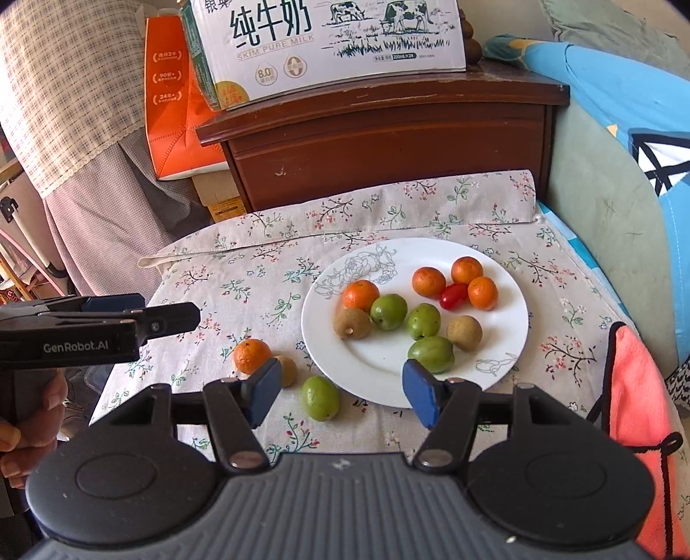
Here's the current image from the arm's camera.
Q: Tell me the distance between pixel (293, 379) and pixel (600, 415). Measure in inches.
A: 10
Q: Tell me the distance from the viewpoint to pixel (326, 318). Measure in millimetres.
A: 291
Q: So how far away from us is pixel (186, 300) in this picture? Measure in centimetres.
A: 37
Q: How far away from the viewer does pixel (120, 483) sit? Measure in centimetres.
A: 4
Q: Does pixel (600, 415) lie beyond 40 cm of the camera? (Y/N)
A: N
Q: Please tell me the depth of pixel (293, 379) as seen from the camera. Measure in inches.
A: 10
